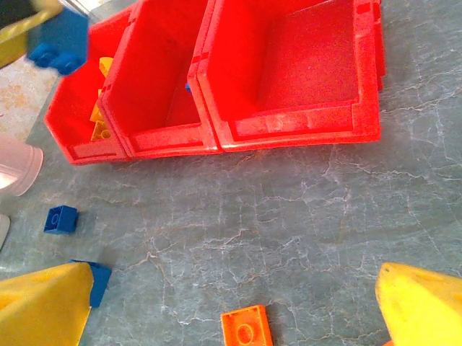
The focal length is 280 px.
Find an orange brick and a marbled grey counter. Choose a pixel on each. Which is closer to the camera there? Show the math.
Orange brick: pixel (247, 328), depth: about 19.7 cm
Marbled grey counter: pixel (289, 216), depth: about 21.9 cm
Compare the depths: 19.7 < 21.9
Closer: orange brick
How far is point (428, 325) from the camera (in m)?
0.07
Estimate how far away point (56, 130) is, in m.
0.35
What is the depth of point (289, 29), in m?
0.29
